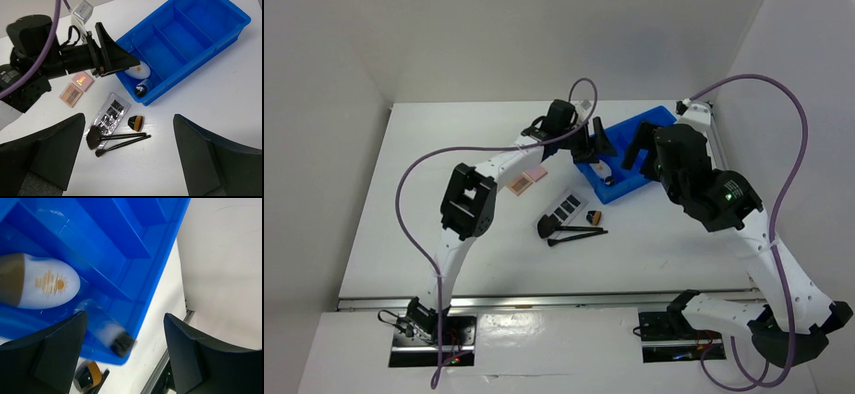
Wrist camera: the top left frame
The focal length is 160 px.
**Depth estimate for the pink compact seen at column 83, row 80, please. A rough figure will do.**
56 centimetres

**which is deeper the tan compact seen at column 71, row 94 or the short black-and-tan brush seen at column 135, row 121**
the tan compact

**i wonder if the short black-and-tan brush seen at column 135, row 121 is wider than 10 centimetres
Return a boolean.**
false

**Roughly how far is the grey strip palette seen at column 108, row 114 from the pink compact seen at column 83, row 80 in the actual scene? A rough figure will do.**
16 centimetres

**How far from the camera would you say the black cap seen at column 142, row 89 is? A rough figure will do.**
43 centimetres

